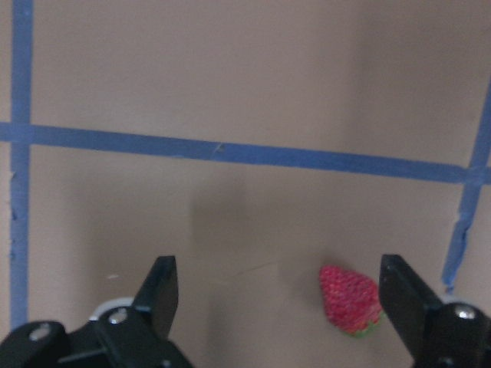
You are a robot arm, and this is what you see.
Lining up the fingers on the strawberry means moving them 0.04m right and 0.02m down.
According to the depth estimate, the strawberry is 0.18m from the camera.
